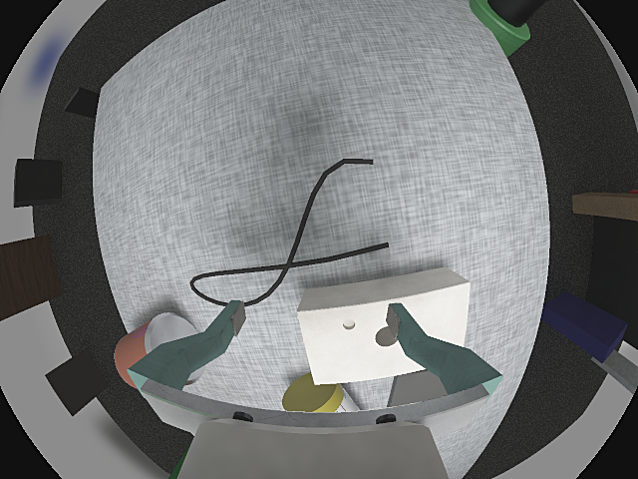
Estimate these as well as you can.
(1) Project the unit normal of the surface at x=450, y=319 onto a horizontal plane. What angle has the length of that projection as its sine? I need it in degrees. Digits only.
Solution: 0
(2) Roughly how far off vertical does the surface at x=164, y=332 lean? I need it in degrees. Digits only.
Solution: 0
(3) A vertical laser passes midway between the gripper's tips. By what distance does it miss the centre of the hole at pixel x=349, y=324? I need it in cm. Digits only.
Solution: 2.9
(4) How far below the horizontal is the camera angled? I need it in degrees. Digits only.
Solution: 80
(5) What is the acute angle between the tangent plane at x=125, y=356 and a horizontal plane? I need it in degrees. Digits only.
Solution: 32
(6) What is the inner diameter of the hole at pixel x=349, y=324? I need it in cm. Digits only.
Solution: 0.8
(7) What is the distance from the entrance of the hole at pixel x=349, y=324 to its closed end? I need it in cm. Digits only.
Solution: 0.4
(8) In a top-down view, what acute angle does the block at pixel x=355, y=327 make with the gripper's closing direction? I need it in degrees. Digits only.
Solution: 11
